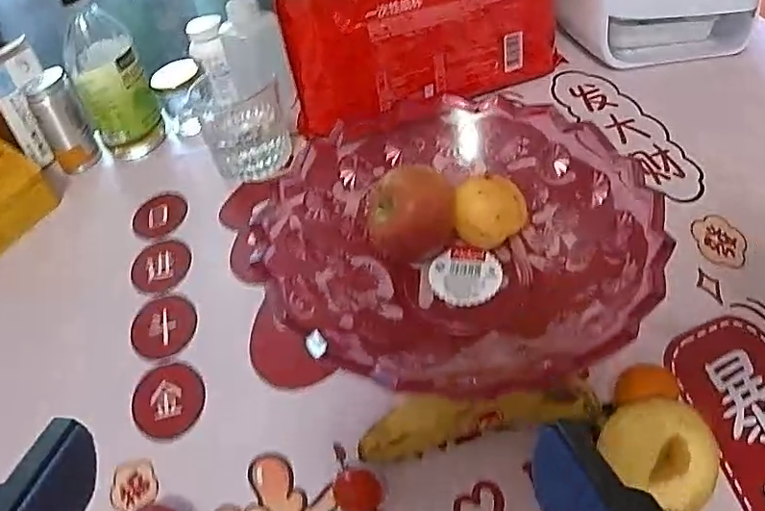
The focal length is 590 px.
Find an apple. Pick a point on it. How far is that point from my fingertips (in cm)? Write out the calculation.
Where the fingertips would meet: at (305, 422), depth ≈ 13.1 cm
Apple: at (408, 220), depth ≈ 39.3 cm
Forward = object depth − fingertip depth = 39.3 − 13.1 = 26.2 cm
Right of the fingertips ≈ 6.9 cm
Down from the fingertips ≈ -6.6 cm
Straight-line distance = √(forward² + right² + down²) = √(26.2² + 6.9² + (-6.6)²) = 27.9 cm
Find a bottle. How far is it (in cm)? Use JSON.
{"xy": [105, 68], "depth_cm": 53.7}
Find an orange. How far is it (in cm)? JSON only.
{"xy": [644, 381], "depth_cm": 29.5}
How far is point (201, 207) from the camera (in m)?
0.53
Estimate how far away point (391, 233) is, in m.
0.40
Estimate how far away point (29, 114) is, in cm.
60.9
